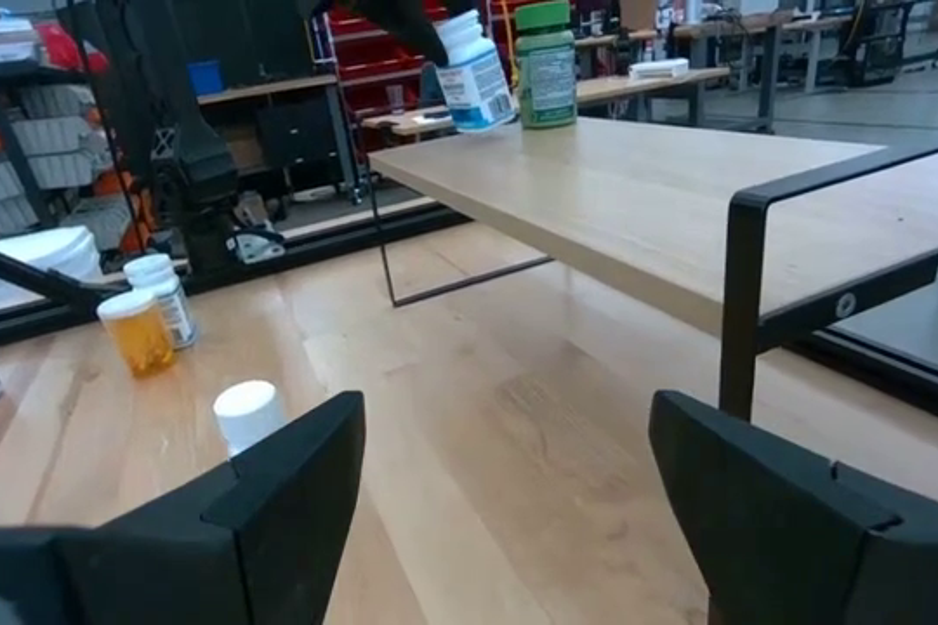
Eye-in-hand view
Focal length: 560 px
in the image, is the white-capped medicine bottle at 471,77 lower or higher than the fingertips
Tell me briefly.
The white-capped medicine bottle at 471,77 is higher in the image.
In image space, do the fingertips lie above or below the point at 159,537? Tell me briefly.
The fingertips appear above the point at 159,537 in the picture.
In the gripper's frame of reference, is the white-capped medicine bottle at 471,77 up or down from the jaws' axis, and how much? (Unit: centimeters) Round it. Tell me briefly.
Shift 8 centimeters up.
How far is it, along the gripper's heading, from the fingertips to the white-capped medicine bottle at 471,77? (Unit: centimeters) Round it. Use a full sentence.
The remaining forward travel before the fingers are even with the white-capped medicine bottle at 471,77 is 37 centimeters.
